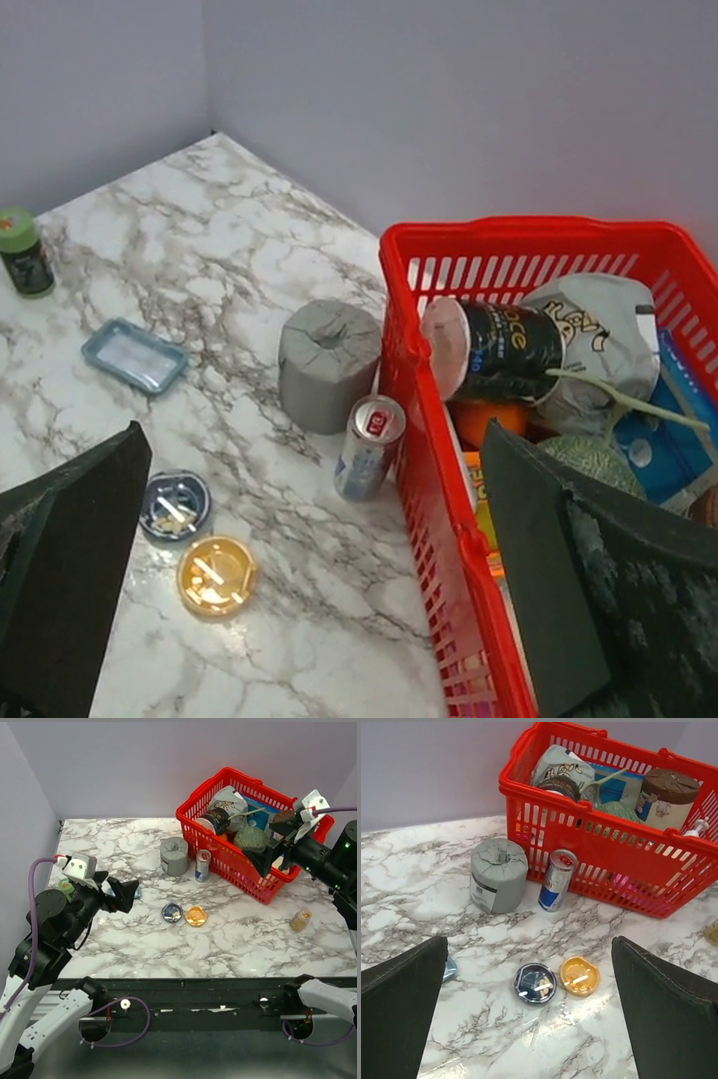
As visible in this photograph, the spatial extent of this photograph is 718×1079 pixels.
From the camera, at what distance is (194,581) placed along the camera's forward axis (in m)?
0.549

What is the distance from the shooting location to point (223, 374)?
2.307ft

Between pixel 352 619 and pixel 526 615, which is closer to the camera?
pixel 526 615

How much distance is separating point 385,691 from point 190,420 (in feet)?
1.129

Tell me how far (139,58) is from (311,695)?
849mm

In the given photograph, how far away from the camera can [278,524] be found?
1.986 ft

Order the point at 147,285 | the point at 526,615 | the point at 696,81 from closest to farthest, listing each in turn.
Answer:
1. the point at 526,615
2. the point at 696,81
3. the point at 147,285

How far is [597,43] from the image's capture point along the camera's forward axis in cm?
55.8

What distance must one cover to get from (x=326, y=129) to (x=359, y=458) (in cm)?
52.0

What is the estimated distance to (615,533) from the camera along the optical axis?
81mm

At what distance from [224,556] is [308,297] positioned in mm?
362

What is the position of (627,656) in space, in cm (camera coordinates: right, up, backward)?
(3.4, -3.8, -7.6)

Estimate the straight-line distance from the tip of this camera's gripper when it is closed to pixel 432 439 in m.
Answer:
0.282

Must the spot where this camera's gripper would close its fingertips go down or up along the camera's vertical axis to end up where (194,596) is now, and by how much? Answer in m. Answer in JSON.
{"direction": "down", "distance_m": 0.201}

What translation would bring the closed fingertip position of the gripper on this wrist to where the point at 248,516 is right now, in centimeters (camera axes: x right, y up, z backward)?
(-10.4, -14.3, -45.6)

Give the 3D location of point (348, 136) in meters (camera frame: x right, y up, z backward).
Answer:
(-0.014, 0.313, -0.830)

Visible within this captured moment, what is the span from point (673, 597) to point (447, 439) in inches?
14.14

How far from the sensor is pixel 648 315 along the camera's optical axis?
57.3 centimetres

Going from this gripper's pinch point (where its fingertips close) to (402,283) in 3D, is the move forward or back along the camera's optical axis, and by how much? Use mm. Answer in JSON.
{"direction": "forward", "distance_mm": 347}

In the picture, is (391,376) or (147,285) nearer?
(391,376)

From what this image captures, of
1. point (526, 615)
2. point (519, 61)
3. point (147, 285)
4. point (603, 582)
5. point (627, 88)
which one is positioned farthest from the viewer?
point (147, 285)

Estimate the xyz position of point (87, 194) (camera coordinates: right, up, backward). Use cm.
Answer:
(-40.6, 24.5, -86.0)

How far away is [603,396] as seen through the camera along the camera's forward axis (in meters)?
0.540

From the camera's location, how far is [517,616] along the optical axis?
0.121 m

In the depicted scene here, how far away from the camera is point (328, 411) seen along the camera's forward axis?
636 millimetres

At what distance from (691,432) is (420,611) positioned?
30.4cm

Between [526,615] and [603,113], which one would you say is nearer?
[526,615]
